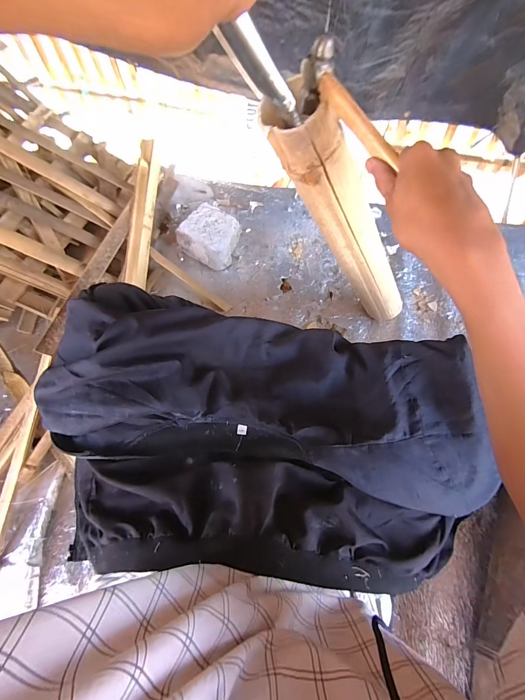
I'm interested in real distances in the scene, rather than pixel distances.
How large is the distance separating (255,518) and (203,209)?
2.272ft

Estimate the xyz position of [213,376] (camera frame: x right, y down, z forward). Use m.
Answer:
(-0.071, 0.038, 0.482)

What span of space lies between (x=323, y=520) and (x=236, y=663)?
0.21m

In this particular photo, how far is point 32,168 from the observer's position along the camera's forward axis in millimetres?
737

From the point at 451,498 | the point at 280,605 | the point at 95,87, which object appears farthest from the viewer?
the point at 95,87

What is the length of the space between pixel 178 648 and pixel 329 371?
0.38 m

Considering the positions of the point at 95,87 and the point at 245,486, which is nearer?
the point at 245,486

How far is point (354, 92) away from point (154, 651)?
4.501 ft

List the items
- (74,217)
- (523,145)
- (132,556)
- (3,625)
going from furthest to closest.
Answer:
(523,145)
(74,217)
(132,556)
(3,625)

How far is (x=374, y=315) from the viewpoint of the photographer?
0.78 metres

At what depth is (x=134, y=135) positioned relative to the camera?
5.285ft

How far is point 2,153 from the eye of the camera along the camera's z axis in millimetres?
719

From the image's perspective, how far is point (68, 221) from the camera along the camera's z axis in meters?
0.77

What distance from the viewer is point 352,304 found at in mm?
806

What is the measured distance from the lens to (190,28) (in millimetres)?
216

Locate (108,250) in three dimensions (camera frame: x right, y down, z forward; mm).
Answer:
(-338, -217, 741)

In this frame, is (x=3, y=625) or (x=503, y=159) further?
(x=503, y=159)

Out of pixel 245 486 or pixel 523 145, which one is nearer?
pixel 245 486

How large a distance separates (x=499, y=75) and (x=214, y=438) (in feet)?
4.31

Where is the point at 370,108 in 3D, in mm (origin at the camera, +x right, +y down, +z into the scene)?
(357, -796, 1114)

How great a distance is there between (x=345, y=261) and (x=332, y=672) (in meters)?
0.53

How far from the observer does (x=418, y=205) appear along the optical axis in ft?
0.94

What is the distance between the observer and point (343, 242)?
1.773ft
